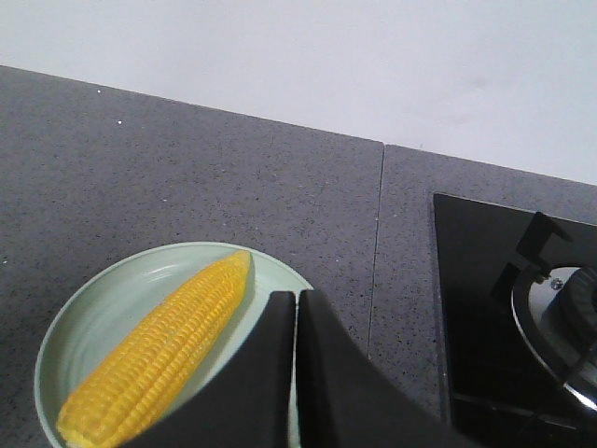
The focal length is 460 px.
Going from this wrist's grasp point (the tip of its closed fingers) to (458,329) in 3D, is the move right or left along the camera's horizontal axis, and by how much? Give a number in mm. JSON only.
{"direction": "right", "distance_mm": 131}

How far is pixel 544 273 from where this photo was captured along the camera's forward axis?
44.1cm

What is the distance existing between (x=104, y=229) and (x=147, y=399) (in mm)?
202

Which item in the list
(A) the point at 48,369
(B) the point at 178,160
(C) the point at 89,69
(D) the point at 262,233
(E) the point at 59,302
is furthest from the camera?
(C) the point at 89,69

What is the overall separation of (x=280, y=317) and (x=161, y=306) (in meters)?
0.233

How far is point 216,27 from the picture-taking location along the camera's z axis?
56.7 cm

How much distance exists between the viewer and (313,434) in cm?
7.3

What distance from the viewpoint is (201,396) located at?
71 millimetres

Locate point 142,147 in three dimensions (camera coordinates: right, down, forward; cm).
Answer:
(-18.0, -7.1, 52.7)

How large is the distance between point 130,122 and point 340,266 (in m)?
0.322

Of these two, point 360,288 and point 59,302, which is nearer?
point 59,302

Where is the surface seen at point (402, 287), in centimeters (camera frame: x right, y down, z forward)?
(9.2, 7.0, 41.4)

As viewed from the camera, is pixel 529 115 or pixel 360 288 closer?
pixel 360 288

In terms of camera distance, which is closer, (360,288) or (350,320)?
(350,320)

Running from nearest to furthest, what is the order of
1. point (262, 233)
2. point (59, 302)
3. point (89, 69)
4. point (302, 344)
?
point (302, 344) → point (59, 302) → point (262, 233) → point (89, 69)

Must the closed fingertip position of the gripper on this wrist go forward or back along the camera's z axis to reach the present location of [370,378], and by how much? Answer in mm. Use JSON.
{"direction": "back", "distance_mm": 43}

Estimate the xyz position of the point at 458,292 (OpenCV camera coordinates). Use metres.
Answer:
(0.142, 0.075, 0.417)

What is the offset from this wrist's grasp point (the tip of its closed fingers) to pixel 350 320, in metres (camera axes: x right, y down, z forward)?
(0.041, 0.061, 0.256)

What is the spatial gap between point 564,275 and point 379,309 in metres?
0.191

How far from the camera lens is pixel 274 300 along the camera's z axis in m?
0.110

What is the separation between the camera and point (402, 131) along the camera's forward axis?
1.984 feet

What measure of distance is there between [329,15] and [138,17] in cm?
24.0

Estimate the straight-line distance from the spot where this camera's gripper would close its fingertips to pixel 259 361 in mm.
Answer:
39

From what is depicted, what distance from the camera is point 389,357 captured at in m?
0.351

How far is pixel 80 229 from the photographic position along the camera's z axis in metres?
0.415

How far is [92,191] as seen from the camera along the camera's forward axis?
1.497 ft

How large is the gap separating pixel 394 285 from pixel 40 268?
0.296m
